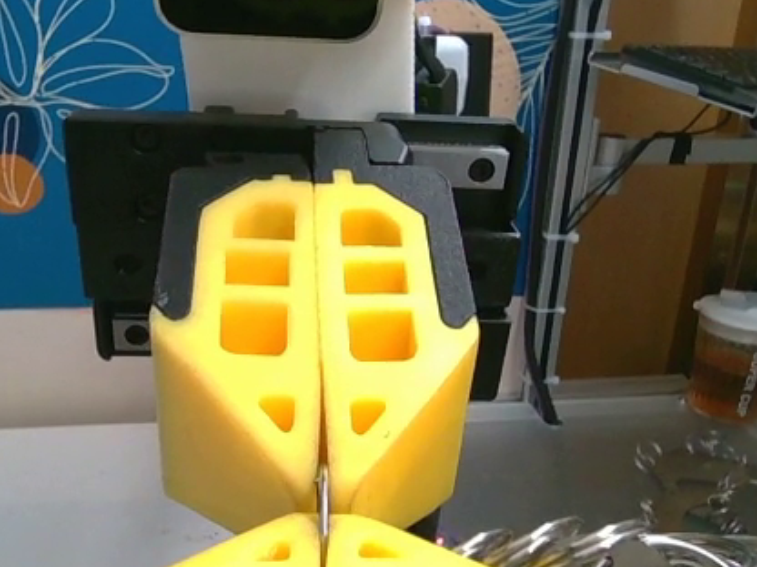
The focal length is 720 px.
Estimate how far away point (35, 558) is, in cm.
58.1
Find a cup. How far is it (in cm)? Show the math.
Pixel: (743, 326)
Opposite edges: (734, 422), (747, 294)
Size in the image = √((747 - 734)² + (422 - 294)²) = 129 px
Real size ≈ 14.5 cm
Depth = focal length · real size / size in the image = 720 · 14.5 / 129 = 80.9 cm
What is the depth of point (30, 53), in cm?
66.7
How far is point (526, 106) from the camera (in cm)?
73.5
